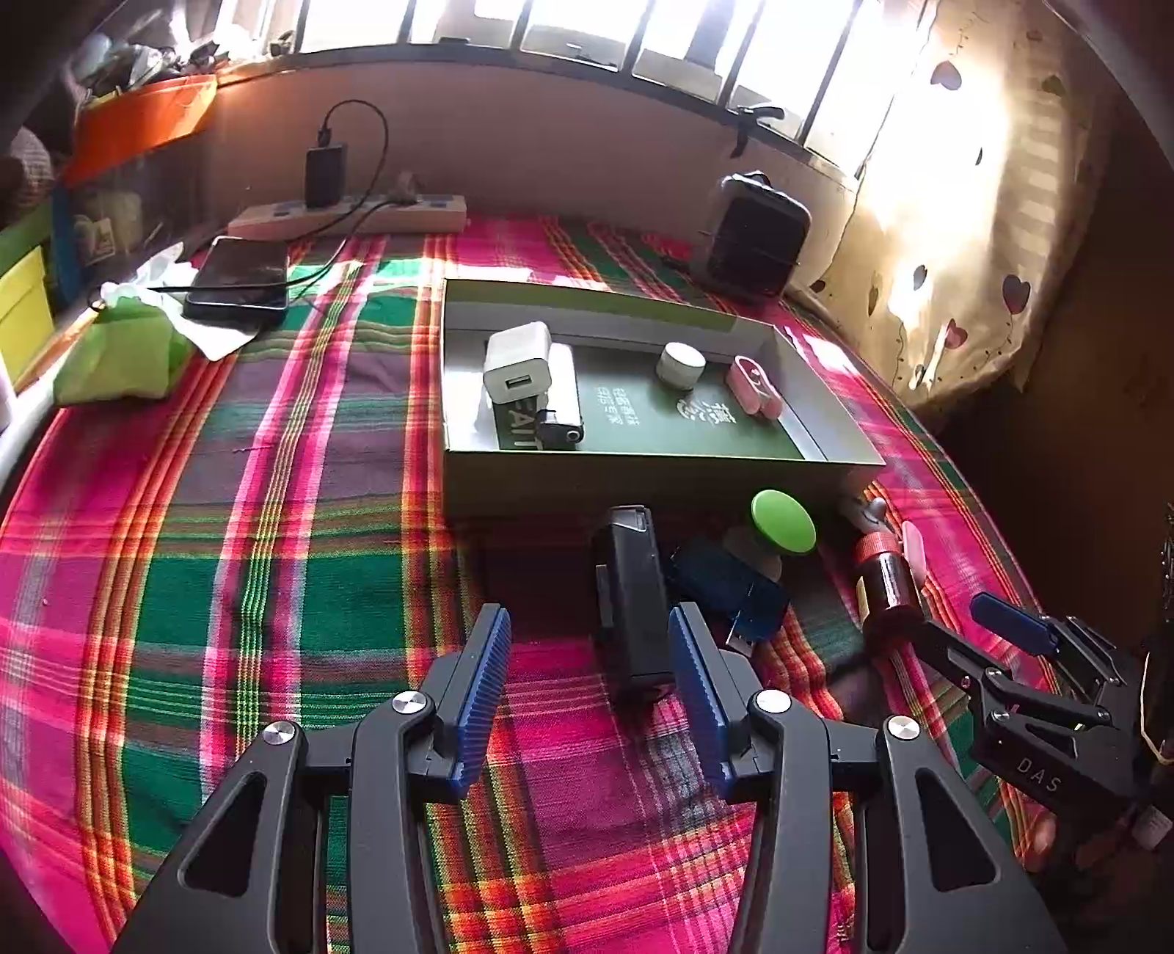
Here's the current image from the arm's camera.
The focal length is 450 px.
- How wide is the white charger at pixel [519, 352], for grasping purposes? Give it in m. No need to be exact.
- 0.03 m
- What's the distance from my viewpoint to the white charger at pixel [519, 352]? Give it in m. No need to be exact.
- 0.21 m
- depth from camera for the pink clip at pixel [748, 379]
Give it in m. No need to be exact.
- 0.27 m
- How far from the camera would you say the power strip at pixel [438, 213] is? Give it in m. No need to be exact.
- 0.36 m
